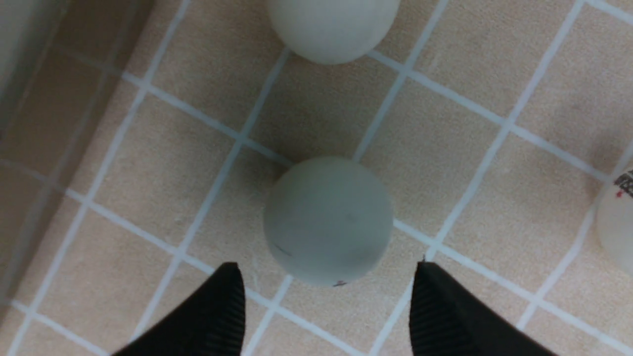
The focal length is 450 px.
Tell me how far into the scene the point at (x=567, y=338) sits, measured from the camera.
It's roughly 157 mm from the lens.
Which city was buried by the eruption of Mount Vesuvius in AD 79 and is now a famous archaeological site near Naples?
The city was Pompeii.
From where the camera is, is the table tennis balls at (x=330, y=219) the more distant one compared to the point at (x=211, y=40)?
no
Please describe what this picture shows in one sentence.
The picture shows pale balls resting on a beige tiled floor with light grout lines, with two dark gripper fingers visible at the bottom edge.
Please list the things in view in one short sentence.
In view are three pale balls, a tiled floor, two dark gripper fingers and part of a greyish object at the left edge.
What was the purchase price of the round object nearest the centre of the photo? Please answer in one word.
Unknown
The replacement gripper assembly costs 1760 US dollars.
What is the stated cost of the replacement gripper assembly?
1760 US dollars
Say which is nearer to the lens: the point at (x=68, y=200) or the point at (x=362, y=176).
The point at (x=362, y=176) is closer to the camera.
